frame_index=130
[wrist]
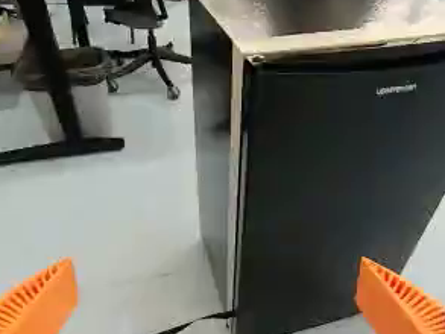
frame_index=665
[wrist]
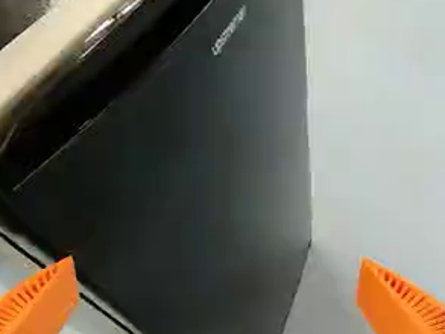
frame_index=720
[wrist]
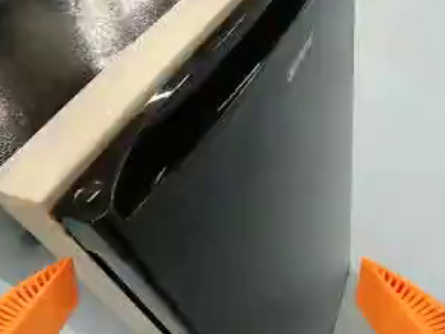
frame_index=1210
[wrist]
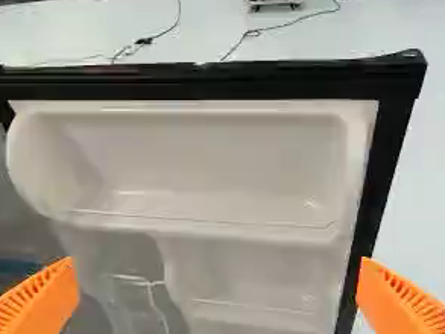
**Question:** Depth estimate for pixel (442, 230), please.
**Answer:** 1187 mm

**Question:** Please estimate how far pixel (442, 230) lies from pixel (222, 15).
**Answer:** 2586 mm

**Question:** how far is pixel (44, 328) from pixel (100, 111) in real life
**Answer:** 293 mm

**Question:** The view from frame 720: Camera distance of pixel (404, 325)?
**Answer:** 136 mm

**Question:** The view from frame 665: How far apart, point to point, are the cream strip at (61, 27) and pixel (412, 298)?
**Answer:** 252 mm

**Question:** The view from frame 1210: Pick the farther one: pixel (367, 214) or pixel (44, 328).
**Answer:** pixel (367, 214)

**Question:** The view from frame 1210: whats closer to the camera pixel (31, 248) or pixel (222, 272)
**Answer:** pixel (222, 272)

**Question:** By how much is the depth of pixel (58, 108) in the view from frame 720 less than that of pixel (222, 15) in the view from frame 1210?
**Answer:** 2942 mm

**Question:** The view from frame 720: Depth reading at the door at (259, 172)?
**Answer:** 289 mm

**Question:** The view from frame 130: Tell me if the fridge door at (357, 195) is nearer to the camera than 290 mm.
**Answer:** no

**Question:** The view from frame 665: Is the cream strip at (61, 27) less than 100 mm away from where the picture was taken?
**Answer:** no

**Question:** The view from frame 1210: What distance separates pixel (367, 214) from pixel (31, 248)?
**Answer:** 561 mm

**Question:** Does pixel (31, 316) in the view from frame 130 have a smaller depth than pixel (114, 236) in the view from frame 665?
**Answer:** yes

